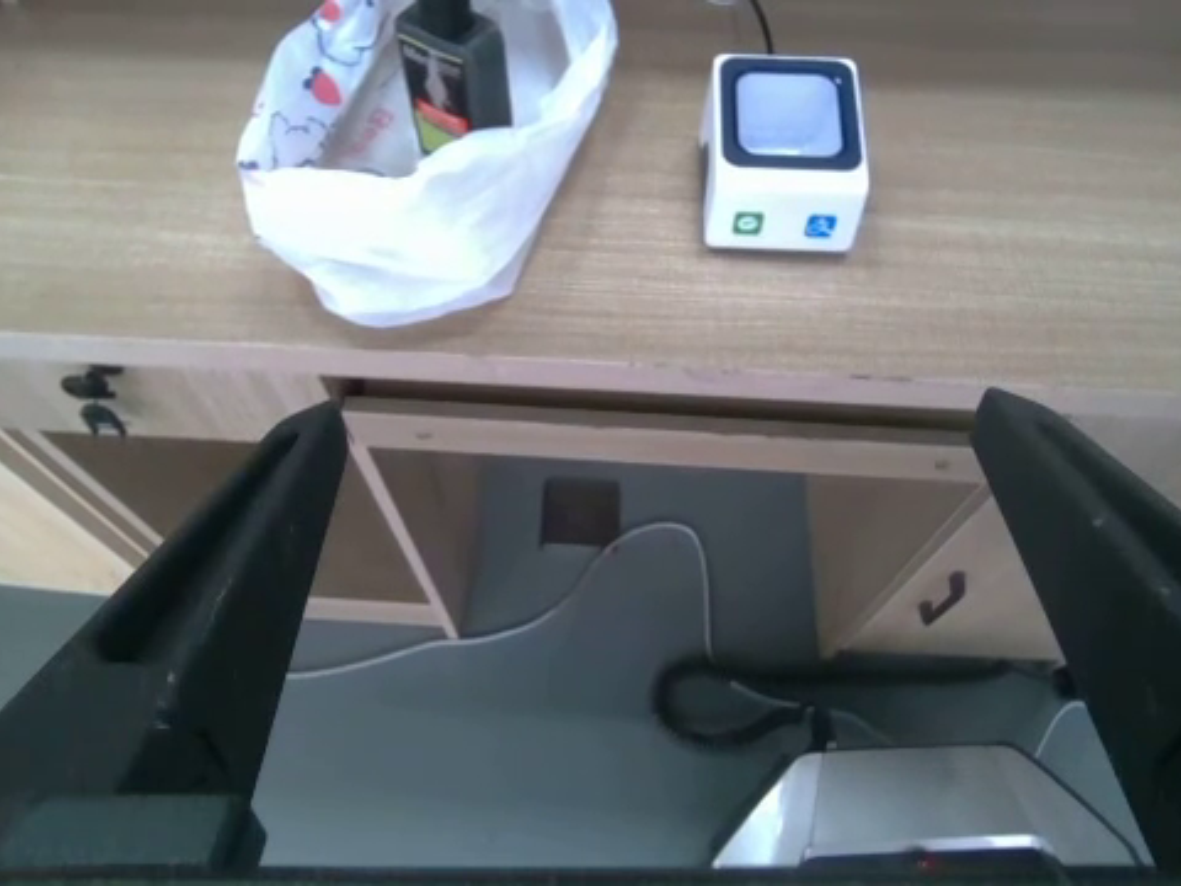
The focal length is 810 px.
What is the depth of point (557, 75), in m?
0.592
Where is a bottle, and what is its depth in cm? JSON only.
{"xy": [451, 40], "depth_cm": 47.5}
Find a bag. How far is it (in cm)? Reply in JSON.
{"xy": [402, 225], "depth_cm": 43.3}
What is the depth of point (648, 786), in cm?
103.8
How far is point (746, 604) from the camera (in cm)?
115.7
